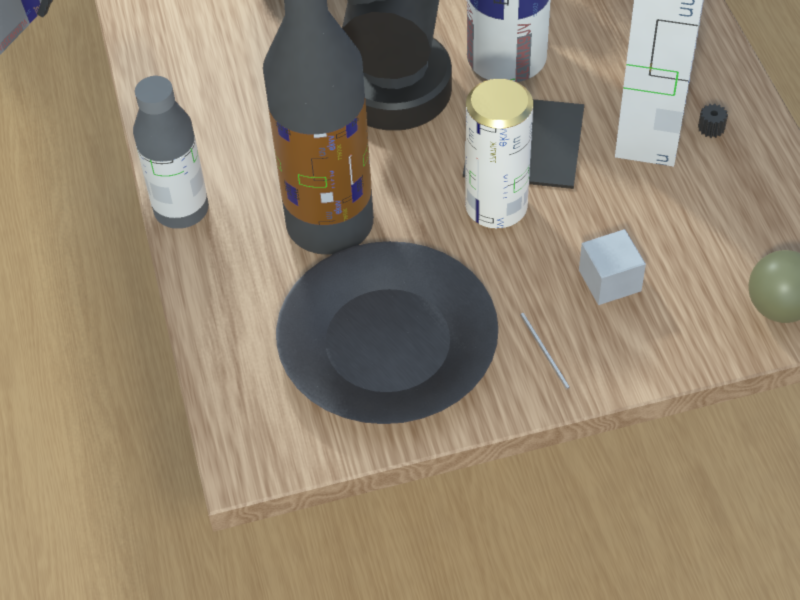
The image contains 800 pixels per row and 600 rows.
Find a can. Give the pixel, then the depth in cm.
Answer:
(498,152), 121.0 cm

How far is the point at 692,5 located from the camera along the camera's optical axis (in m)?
1.177

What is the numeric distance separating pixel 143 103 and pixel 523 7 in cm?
34.4

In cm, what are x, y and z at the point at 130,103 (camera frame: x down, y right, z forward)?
(-18.0, -24.7, 139.4)

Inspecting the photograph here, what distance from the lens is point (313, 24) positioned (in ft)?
3.612

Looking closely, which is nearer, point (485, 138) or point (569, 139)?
point (485, 138)

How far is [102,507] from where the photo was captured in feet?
6.583

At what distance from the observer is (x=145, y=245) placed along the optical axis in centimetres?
226.4

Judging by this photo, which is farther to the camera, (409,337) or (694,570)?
(694,570)

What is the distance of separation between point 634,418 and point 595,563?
0.777 m

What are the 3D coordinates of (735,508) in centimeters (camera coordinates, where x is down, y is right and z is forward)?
(27.1, 43.6, 197.5)

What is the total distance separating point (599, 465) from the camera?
2019mm

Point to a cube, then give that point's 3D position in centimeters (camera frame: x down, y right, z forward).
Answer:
(611,267), at (-2.6, 16.9, 121.7)

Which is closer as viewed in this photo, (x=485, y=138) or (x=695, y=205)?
(x=485, y=138)

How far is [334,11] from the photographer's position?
1.456 metres

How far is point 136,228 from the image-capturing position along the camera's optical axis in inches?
89.93

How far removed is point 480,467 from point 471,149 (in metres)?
0.871

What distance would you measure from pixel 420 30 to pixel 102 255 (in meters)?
1.102

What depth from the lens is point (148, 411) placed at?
6.864 feet
